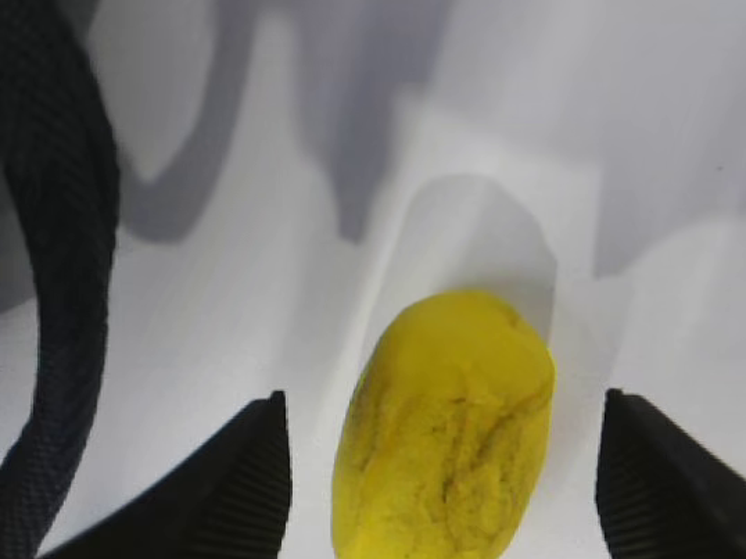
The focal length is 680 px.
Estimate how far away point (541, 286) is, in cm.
17.0
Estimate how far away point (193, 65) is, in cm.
17.6
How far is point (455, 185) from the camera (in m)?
0.170
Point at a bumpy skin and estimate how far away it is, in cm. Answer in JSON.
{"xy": [445, 436], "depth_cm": 13.8}
